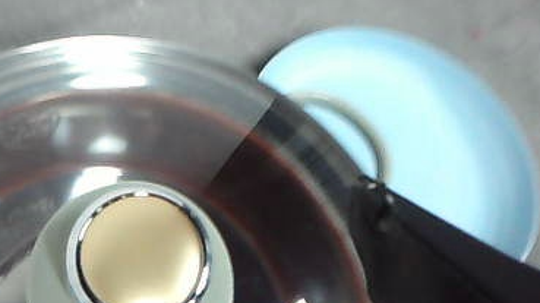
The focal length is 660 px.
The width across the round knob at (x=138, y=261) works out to 4 cm.
